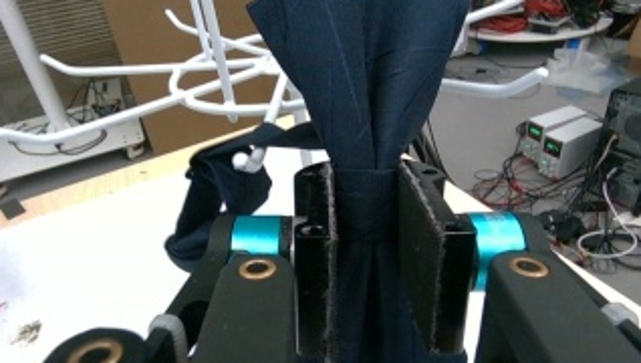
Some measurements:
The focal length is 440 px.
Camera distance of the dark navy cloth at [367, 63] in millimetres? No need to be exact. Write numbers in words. ninety-nine millimetres
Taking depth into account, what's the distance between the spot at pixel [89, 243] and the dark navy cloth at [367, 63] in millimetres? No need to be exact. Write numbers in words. four hundred nineteen millimetres
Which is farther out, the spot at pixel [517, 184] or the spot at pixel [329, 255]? the spot at pixel [517, 184]
